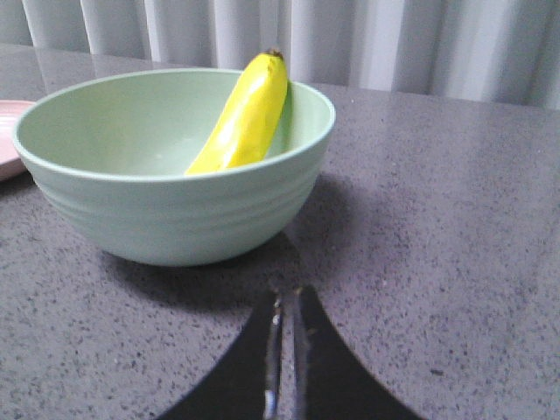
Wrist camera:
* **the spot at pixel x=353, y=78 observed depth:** 0.68m
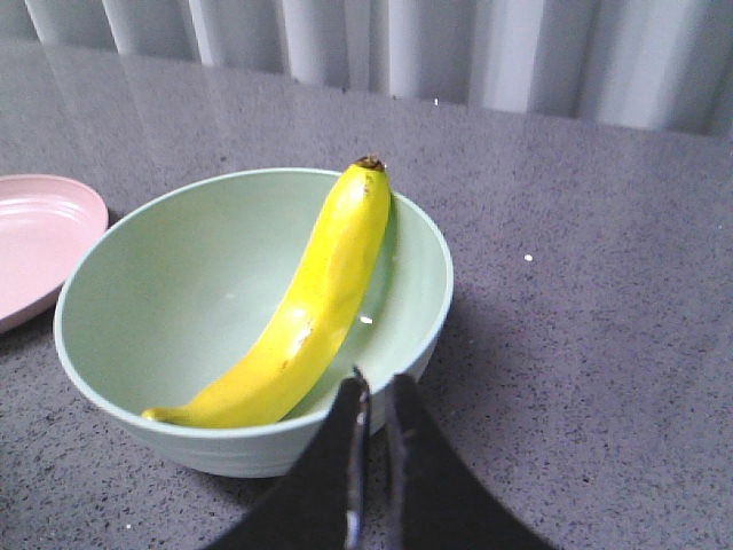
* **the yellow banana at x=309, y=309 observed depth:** 0.31m
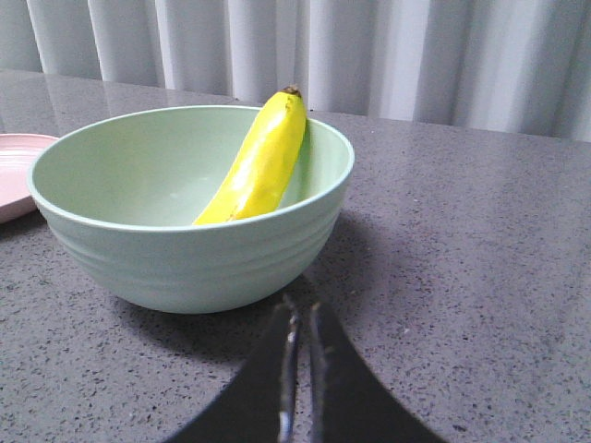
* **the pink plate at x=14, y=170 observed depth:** 0.48m
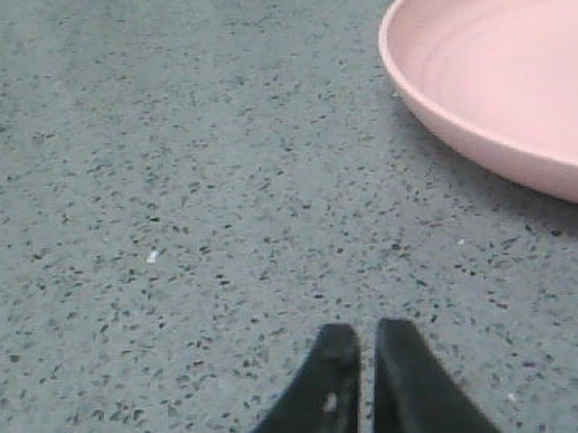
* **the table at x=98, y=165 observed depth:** 0.27m
